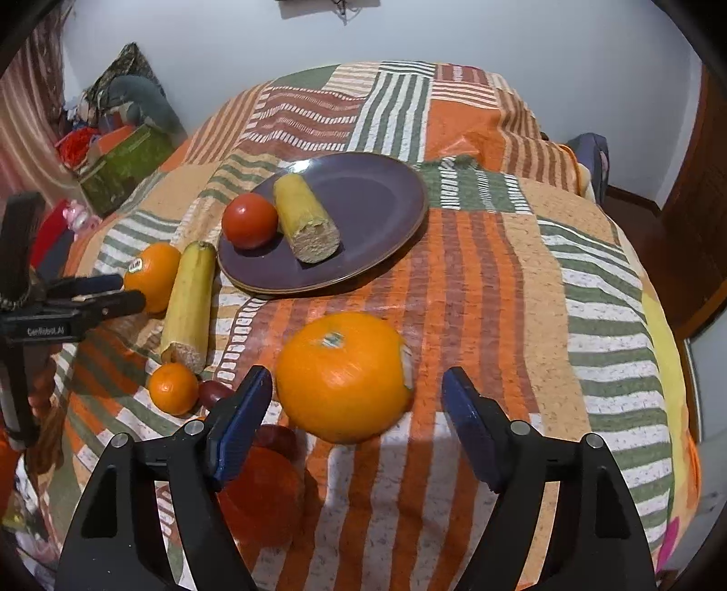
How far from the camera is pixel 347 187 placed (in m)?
0.255

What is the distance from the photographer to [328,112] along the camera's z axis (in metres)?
0.374

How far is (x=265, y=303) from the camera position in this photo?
0.188 meters

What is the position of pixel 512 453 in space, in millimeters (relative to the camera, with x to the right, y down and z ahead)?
(43, 42, 60)

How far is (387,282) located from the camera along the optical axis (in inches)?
7.22

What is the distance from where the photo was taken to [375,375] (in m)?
0.105

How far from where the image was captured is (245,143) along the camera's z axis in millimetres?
334

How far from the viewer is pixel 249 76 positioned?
36.40 inches

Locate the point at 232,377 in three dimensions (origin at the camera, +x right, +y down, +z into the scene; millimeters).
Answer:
(-74, 46, 155)

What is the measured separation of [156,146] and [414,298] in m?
1.653

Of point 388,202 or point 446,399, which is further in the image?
point 388,202

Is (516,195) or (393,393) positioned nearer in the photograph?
(393,393)

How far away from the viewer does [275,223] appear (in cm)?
22.5

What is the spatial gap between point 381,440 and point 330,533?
5.2cm

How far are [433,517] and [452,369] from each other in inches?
2.59

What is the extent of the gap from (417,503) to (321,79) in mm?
591

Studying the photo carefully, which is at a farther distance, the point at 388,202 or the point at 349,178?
the point at 349,178
